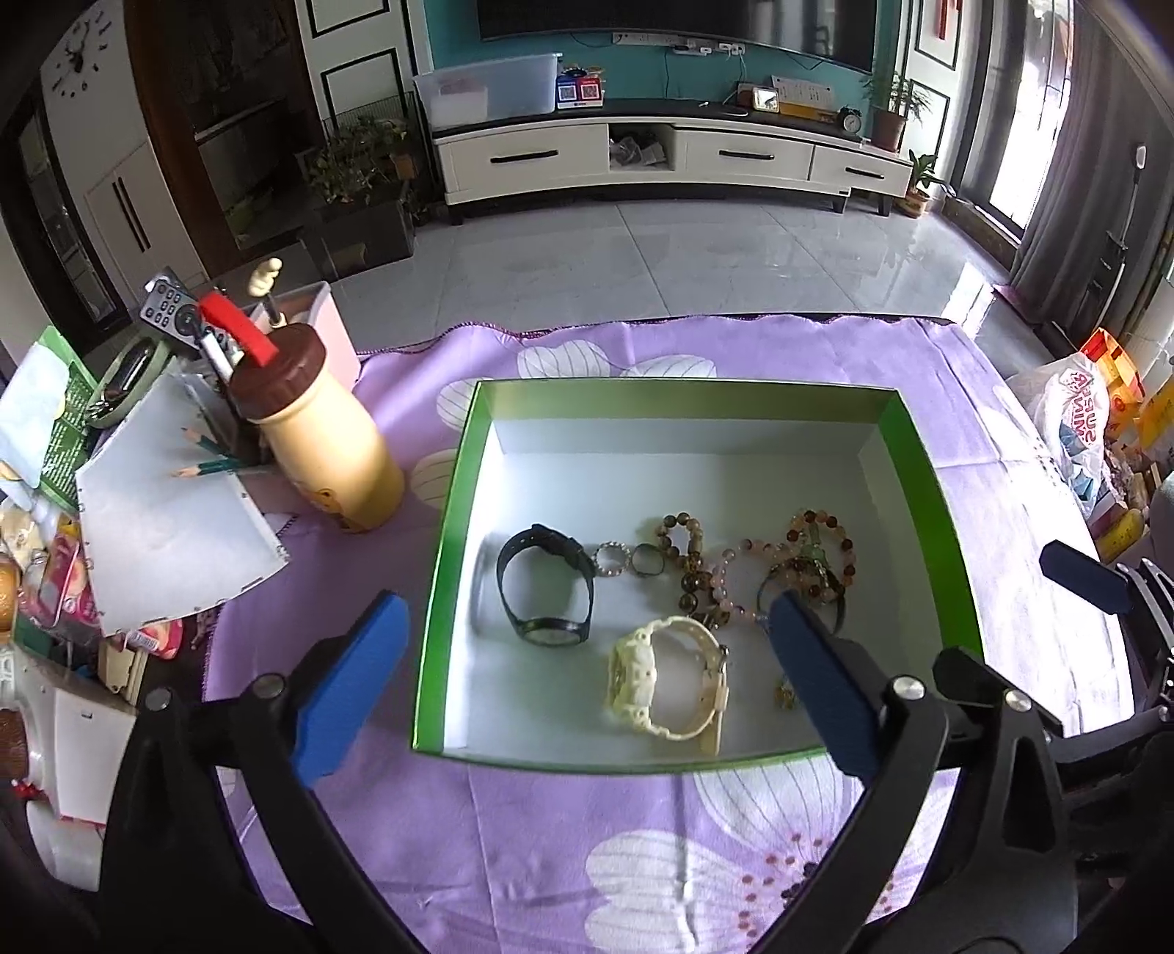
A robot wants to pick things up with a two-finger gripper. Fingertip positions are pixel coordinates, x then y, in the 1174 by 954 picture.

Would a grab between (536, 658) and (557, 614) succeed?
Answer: Yes

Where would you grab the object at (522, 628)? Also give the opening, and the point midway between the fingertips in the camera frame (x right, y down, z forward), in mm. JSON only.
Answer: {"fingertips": [[534, 663], [551, 609]], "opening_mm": 33, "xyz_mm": [-25, 95, 238]}

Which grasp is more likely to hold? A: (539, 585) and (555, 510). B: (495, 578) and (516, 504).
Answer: A

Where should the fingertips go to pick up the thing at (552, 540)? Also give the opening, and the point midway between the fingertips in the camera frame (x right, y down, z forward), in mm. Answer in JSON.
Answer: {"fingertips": [[550, 576], [559, 524]], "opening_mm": 36, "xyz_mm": [-20, 51, 271]}

